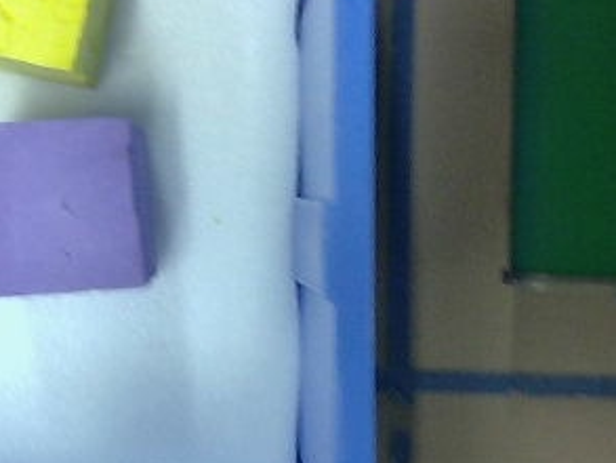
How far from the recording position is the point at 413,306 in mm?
435

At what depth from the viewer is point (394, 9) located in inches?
17.02

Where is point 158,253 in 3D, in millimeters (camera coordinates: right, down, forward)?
(-61, 9, 394)

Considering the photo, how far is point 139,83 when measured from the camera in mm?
393

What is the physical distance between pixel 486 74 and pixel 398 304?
107 mm

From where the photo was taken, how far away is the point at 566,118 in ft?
1.213

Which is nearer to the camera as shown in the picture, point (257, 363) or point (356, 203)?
point (356, 203)

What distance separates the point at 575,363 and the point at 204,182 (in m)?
0.183

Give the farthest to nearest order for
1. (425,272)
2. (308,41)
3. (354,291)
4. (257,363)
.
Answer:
(425,272) → (257,363) → (308,41) → (354,291)

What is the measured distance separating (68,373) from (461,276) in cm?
17.6

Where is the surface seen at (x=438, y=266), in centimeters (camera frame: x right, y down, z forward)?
(5.7, 1.5, 43.6)

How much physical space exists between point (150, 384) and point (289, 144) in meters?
0.113

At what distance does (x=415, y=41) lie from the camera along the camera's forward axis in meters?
0.433

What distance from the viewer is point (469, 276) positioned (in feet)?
1.433

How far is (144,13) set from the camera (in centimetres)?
39.3

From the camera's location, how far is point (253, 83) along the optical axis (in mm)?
397

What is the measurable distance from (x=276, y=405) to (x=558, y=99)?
160 mm

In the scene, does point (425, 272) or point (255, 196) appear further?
point (425, 272)

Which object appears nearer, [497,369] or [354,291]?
[354,291]

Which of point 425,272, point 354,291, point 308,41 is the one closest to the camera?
point 354,291

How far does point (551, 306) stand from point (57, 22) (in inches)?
9.65

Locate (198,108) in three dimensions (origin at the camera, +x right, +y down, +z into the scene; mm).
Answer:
(-45, -50, 395)

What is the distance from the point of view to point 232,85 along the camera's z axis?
0.396 meters
